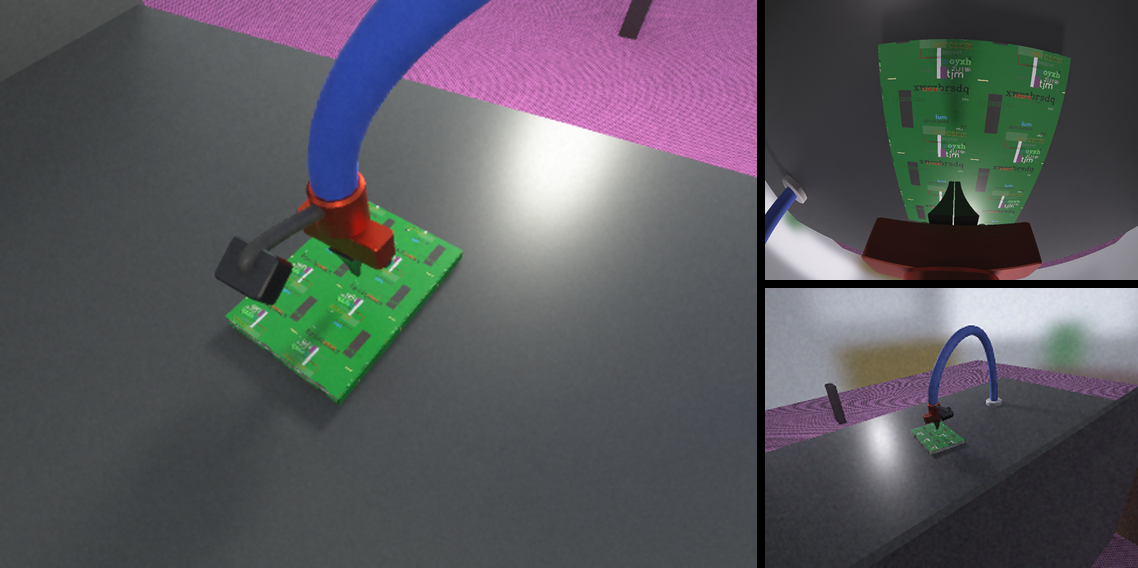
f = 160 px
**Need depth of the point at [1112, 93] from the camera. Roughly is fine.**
~110 mm.

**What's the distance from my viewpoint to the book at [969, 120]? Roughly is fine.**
~132 mm.

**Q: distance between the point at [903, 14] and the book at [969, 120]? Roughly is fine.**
~110 mm.

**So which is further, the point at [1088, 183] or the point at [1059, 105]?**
The point at [1088, 183].

